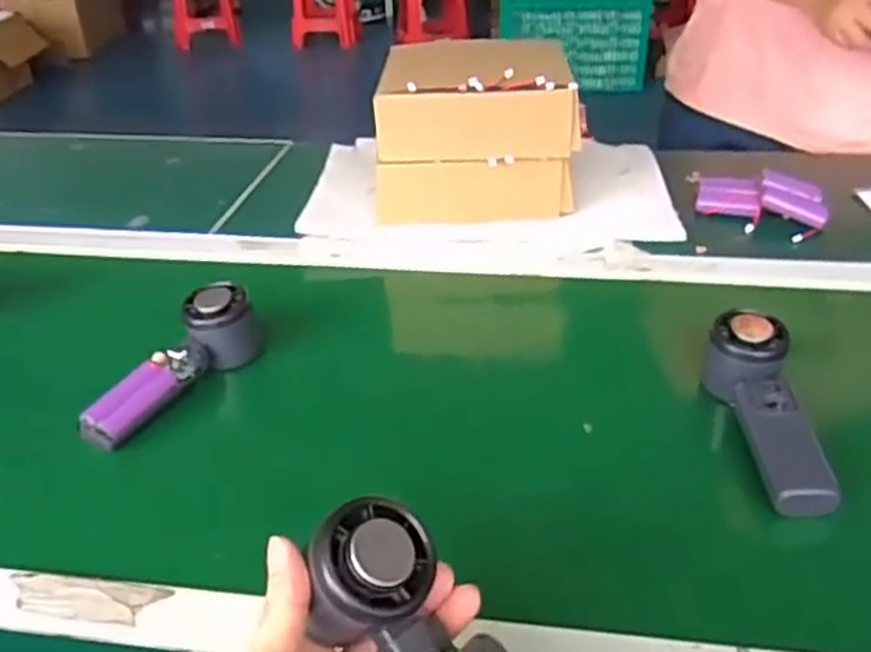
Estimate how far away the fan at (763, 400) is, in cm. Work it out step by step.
Opposite edges: (730, 309), (798, 517)
Real size ≈ 15.2 cm
Size in the image = √((798 - 730)² + (517 - 309)²) = 219 px
Focal length ≈ 810 px
Distance from the camera = focal length · real size / size in the image = 810 · 15.2 / 219 = 56.2 cm
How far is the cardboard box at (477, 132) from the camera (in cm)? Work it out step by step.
Opposite edges: (375, 132), (580, 132)
Real size ≈ 21.6 cm
Size in the image = 580 - 375 = 205 px
Distance from the camera = focal length · real size / size in the image = 810 · 21.6 / 205 = 85.3 cm
